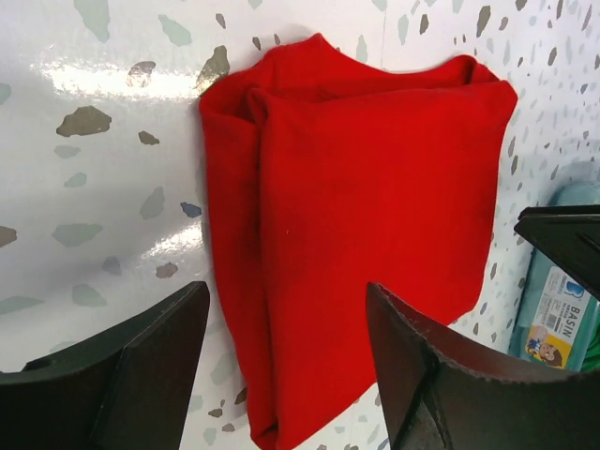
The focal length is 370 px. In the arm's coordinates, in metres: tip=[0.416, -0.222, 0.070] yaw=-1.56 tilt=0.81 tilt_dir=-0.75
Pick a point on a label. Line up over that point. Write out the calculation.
Label: pixel (563, 302)
Spot straight below the gripper: (237, 257)
Offset right in the image ~ 0.404 m
Offset up in the image ~ -0.138 m
Image right, in the arm's axes = (cos(yaw), sin(yaw)) = (cos(-1.56), sin(-1.56)) = (0.011, -1.000)
Image up, in the arm's axes = (-sin(yaw), cos(yaw)) = (1.000, 0.011)
Move = offset right * image right + offset up * image up = 0.404 * (0.011, -1.000) + (-0.138) * (1.000, 0.011) = (-0.134, -0.406) m
Target = tip + move = (0.416, -0.222) + (-0.134, -0.406) = (0.282, -0.628) m
Length of the move = sqrt((-0.134)**2 + (-0.406)**2) = 0.428 m
Lined up to begin with (within 0.02 m)? 0.428 >= 0.02, so no
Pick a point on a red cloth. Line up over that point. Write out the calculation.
Red cloth: pixel (352, 172)
Spot straight below the gripper: (237, 257)
Offset right in the image ~ 0.059 m
Offset up in the image ~ 0.039 m
Image right, in the arm's axes = (cos(yaw), sin(yaw)) = (cos(-1.56), sin(-1.56)) = (0.011, -1.000)
Image up, in the arm's axes = (-sin(yaw), cos(yaw)) = (1.000, 0.011)
Move = offset right * image right + offset up * image up = 0.059 * (0.011, -1.000) + 0.039 * (1.000, 0.011) = (0.040, -0.059) m
Target = tip + move = (0.416, -0.222) + (0.040, -0.059) = (0.456, -0.281) m
Length of the move = sqrt(0.040**2 + (-0.059)**2) = 0.071 m
Lined up to begin with (within 0.02 m)? 0.071 >= 0.02, so no
